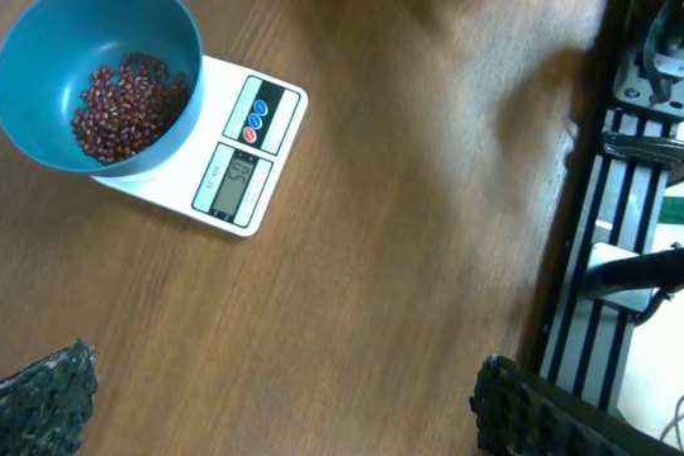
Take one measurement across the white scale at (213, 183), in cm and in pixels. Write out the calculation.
True span ≈ 15.3 cm
Edge pixels: (174, 210), (231, 63)
Span in pixels = sqrt((231 - 174)^2 + (210 - 63)^2) = 158 px
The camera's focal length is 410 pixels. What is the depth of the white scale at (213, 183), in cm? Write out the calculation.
Distance = focal length * true span / span in pixels = 410 * 15.3 / 158 = 39.7 cm
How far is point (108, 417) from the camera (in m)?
0.357
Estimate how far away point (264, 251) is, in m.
0.379
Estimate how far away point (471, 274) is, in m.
0.363
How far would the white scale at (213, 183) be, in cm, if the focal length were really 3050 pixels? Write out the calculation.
Distance = focal length * true span / span in pixels = 3050 * 15.3 / 158 = 295.3 cm
